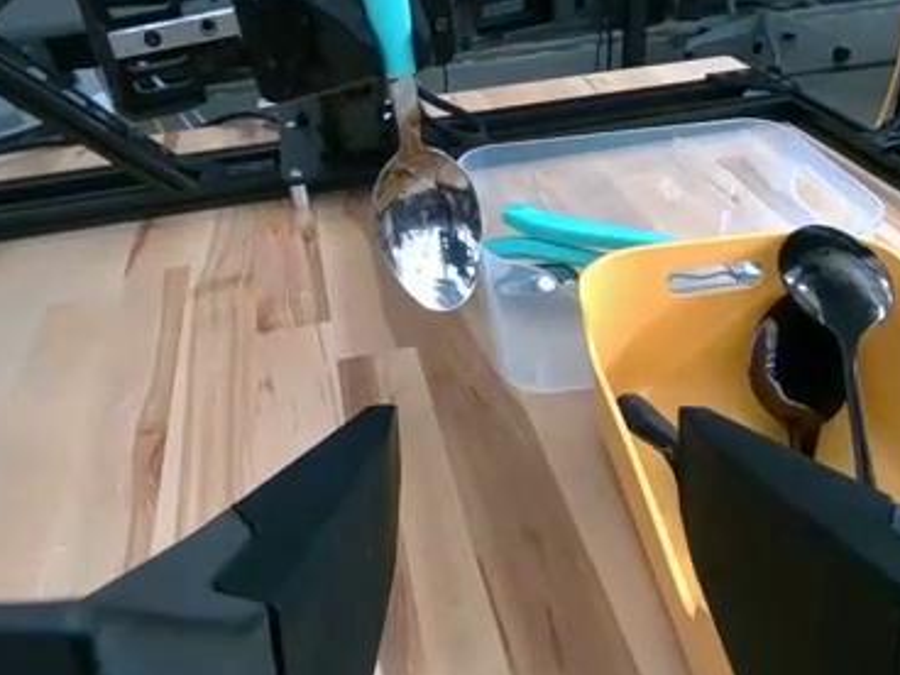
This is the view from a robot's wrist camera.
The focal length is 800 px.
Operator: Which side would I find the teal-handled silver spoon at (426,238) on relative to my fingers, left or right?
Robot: left
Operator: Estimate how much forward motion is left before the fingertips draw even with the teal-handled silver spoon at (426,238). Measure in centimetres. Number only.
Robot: 15.7
